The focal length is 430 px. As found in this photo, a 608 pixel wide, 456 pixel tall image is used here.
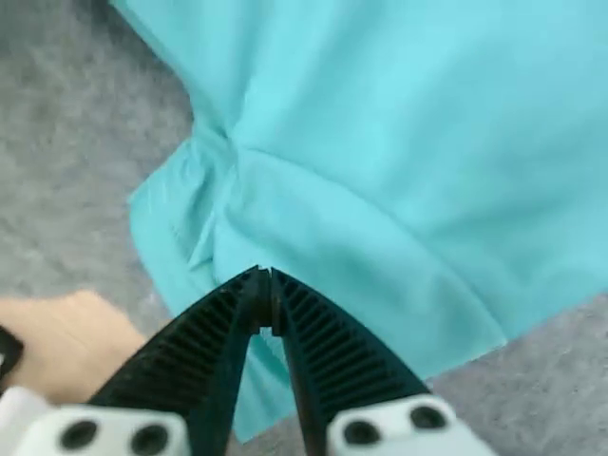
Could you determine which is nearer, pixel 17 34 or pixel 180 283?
pixel 17 34

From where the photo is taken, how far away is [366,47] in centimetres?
14.4

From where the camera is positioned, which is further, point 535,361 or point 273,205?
point 535,361

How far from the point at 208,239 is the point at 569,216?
0.463ft

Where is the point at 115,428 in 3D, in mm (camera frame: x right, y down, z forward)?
(-30, 34, 72)

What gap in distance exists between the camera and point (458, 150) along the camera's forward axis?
0.523 feet

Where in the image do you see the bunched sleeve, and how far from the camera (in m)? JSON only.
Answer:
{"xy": [200, 218], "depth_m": 0.155}

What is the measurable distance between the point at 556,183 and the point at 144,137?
153mm

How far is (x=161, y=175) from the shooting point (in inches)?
5.84

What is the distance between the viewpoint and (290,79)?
14.1 centimetres

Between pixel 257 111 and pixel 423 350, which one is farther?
pixel 423 350

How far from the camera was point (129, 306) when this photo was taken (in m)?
0.165

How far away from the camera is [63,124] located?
14.0 cm

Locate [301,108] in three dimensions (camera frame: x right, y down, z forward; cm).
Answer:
(0.1, -3.8, 14.6)

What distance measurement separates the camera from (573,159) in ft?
0.540

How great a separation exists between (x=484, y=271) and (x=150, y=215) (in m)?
0.131

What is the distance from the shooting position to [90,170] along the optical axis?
0.480ft

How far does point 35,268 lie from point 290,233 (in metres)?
0.092
